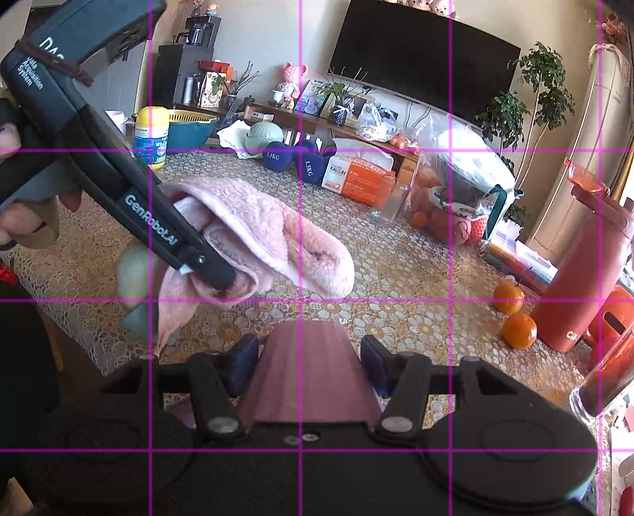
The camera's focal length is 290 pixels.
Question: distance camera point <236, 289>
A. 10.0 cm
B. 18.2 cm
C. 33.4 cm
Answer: B

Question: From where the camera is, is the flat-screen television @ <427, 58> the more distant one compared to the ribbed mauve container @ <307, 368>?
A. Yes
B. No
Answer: A

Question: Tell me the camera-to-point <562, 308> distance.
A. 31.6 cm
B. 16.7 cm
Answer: A

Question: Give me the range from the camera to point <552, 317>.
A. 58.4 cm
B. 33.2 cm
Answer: B

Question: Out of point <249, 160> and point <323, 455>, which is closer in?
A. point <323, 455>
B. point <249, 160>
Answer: A

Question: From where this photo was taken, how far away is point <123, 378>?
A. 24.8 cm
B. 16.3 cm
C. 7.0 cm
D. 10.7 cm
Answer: C

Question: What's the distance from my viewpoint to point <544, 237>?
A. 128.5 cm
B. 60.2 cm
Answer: A

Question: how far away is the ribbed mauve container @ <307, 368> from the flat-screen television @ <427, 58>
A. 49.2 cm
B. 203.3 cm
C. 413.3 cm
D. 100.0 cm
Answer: B

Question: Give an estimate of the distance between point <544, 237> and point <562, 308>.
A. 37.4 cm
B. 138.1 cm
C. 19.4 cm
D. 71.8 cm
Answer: B

